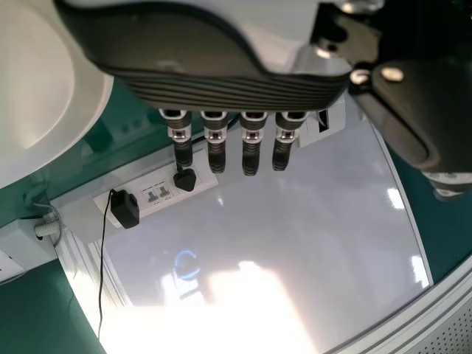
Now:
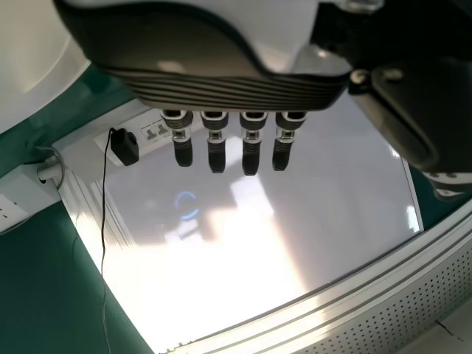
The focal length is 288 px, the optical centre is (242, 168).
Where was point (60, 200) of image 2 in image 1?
[56, 258]
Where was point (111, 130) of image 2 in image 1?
[112, 191]
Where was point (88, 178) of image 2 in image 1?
[87, 238]
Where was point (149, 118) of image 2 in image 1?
[151, 180]
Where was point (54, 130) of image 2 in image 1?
[53, 187]
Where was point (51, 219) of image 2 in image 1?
[47, 276]
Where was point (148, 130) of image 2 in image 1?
[150, 192]
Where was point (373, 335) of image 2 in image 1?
out of view
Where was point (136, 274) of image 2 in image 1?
[134, 338]
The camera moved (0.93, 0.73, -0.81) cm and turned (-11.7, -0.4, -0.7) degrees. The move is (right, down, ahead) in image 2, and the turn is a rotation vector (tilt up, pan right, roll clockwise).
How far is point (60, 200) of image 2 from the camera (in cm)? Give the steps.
Same point in image 1: (56, 258)
Lens distortion: too large to triangulate
Depth ≈ 53.0 cm
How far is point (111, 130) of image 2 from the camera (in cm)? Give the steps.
Same point in image 1: (112, 191)
Lens distortion: too large to triangulate
Depth ≈ 42.3 cm
